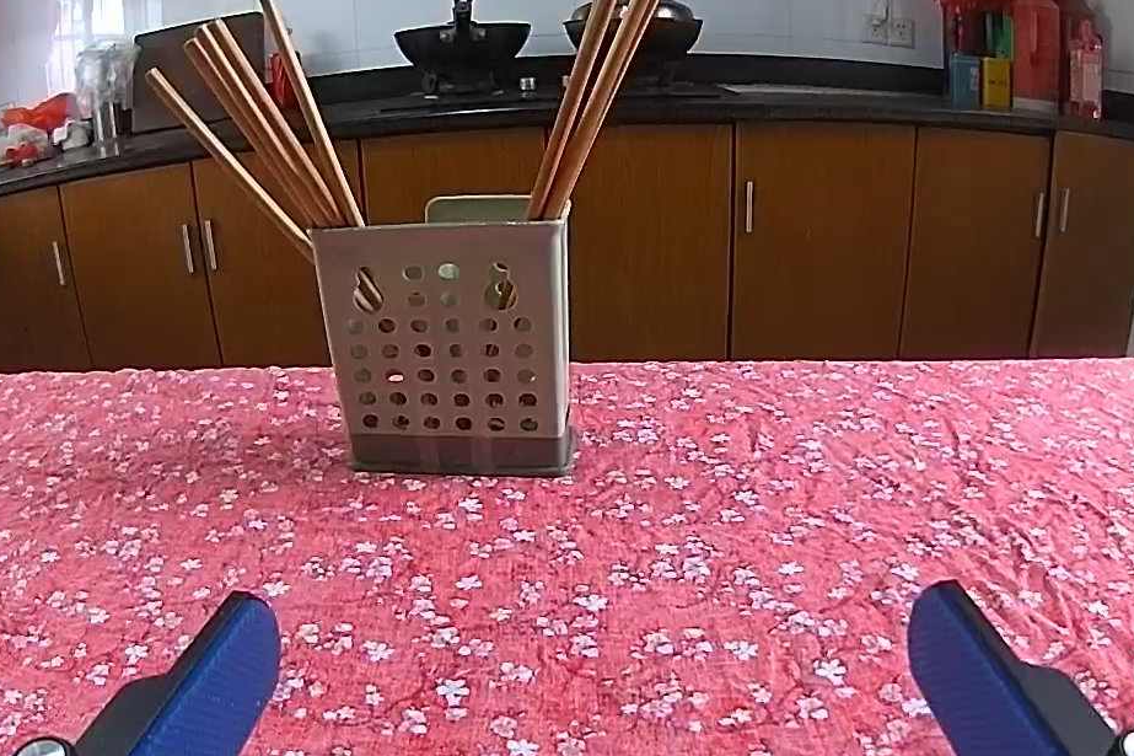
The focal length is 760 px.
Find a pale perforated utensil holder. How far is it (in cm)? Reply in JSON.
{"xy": [450, 312], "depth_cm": 37.8}
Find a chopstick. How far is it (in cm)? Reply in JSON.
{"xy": [600, 28], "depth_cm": 29.8}
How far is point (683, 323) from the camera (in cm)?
160.7
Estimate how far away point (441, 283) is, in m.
0.370
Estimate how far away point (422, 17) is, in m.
1.821
